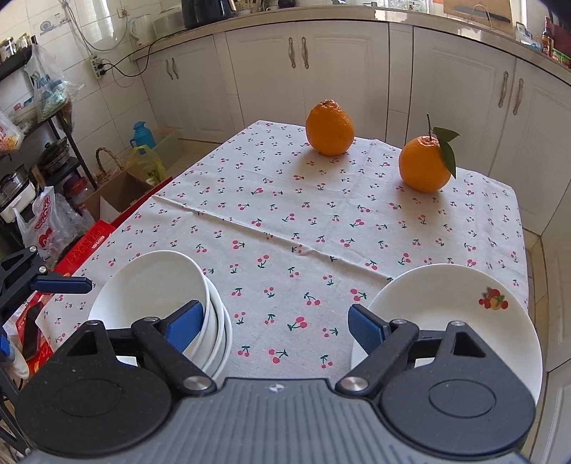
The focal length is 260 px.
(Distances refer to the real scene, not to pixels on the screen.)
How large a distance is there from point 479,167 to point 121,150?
2062mm

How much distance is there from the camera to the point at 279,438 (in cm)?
3.8

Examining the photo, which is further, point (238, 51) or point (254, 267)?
point (238, 51)

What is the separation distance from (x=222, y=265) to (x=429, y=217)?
0.274m

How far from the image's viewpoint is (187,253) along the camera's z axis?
32.1 centimetres

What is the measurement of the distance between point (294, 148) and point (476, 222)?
1.088 ft

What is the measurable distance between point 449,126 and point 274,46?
30.91 inches

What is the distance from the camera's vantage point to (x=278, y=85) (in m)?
1.055

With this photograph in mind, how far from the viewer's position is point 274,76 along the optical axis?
103.1 cm

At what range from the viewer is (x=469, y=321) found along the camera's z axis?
200mm

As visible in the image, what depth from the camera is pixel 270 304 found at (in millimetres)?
260

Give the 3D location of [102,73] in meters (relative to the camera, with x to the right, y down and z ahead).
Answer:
(-1.093, -1.073, 1.134)

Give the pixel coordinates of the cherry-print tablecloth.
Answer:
[285,228]

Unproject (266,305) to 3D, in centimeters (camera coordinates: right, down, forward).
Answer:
(-1.0, 6.0, 26.0)

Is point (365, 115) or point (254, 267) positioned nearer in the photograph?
point (254, 267)

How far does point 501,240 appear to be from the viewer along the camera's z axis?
0.269 metres

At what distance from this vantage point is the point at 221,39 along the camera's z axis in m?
0.979

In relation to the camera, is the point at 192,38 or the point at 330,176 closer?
the point at 330,176
